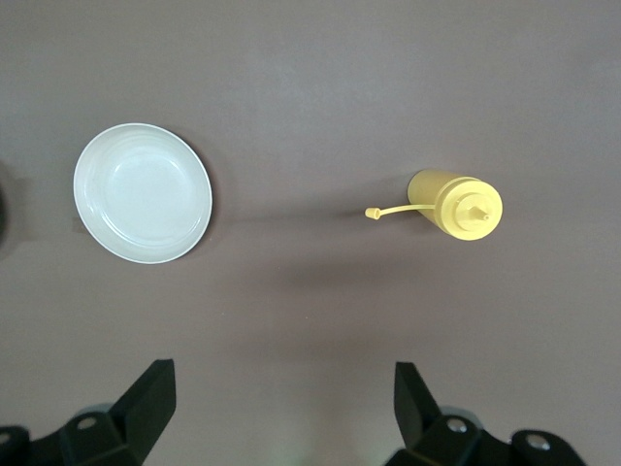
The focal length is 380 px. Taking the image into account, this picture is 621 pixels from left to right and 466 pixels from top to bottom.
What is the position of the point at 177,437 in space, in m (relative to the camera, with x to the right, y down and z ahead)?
(-0.236, 0.352, 0.647)

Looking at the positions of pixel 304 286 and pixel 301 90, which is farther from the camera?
pixel 304 286

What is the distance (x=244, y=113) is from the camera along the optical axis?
51.8 centimetres

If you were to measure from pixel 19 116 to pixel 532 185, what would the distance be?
73.4 centimetres

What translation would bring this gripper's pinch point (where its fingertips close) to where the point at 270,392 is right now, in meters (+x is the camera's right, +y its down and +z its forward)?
(-0.060, 0.202, 0.455)

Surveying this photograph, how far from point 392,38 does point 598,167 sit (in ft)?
1.103

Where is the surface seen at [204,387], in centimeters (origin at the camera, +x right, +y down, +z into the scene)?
(-18.1, 25.5, 62.2)

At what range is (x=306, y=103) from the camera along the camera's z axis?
512 mm

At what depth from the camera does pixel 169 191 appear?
1.775 ft

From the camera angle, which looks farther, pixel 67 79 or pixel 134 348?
pixel 134 348

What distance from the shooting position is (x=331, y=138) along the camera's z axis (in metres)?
0.521

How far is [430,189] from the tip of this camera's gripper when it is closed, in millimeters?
323

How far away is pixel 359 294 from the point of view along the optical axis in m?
0.573

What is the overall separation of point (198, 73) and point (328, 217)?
0.877ft

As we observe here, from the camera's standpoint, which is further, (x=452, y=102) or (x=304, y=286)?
(x=304, y=286)

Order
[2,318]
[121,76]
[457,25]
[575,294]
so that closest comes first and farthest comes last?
[457,25] < [121,76] < [575,294] < [2,318]

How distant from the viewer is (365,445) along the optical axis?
2.087ft

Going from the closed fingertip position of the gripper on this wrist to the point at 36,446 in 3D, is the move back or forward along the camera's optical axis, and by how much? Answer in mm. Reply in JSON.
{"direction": "back", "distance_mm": 59}

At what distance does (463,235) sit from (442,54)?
10.32 inches

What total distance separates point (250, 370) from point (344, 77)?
46.8 centimetres

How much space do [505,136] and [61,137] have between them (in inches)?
24.62

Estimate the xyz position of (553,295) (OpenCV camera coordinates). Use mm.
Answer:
(363, 92, 562)

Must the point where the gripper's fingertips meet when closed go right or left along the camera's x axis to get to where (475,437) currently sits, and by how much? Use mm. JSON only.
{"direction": "right", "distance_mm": 55}

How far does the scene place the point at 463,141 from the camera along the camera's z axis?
0.515m

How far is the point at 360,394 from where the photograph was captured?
61.4cm

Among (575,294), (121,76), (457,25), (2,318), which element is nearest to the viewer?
(457,25)

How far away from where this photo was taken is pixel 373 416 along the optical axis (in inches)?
24.49
